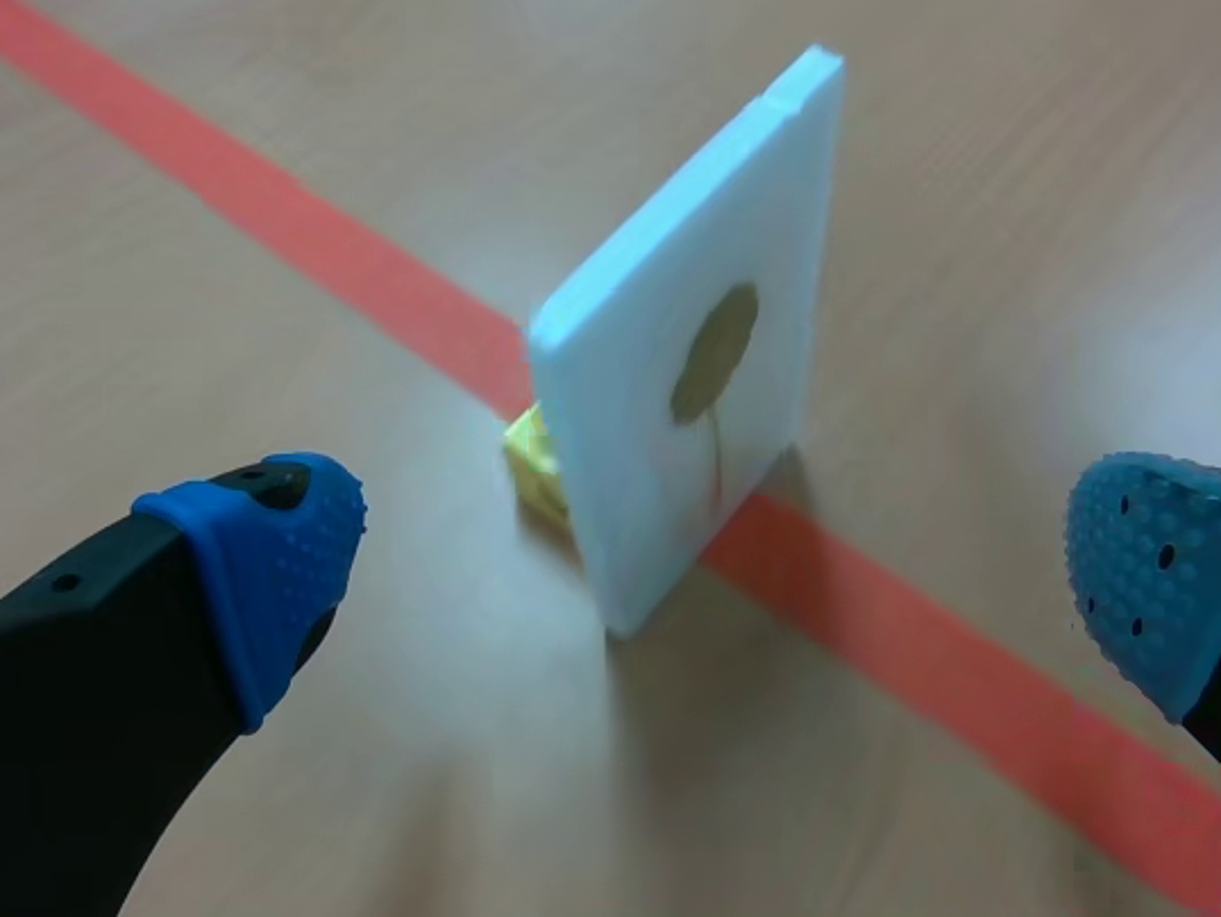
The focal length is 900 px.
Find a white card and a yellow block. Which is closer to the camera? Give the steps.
White card: at (670, 350), depth ≈ 11.0 cm
Yellow block: at (525, 446), depth ≈ 16.0 cm
Compare the depths: 11.0 < 16.0
Answer: white card
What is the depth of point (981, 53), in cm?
23.2
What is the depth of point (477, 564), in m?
0.16
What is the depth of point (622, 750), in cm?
14.6
